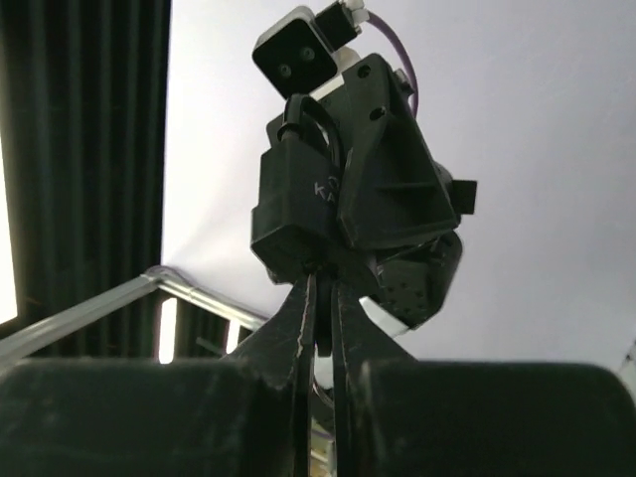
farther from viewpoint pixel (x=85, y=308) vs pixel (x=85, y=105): pixel (x=85, y=105)
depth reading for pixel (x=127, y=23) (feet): 7.5
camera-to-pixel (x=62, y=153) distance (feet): 7.3
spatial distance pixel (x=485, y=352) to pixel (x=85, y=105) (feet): 7.6
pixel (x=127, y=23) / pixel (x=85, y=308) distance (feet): 6.7
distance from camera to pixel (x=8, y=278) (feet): 6.4
